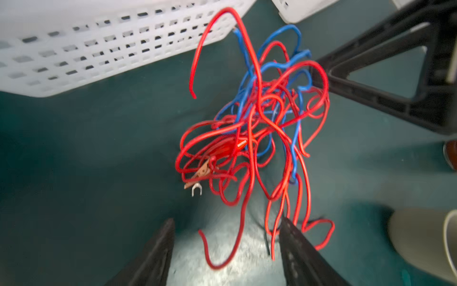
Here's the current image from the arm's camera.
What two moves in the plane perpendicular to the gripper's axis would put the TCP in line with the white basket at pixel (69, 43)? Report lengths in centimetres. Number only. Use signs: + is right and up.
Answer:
[-9.0, 9.2]
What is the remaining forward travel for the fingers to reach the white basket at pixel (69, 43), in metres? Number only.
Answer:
0.046
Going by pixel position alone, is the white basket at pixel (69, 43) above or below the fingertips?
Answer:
above
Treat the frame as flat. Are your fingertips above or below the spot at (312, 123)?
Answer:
below
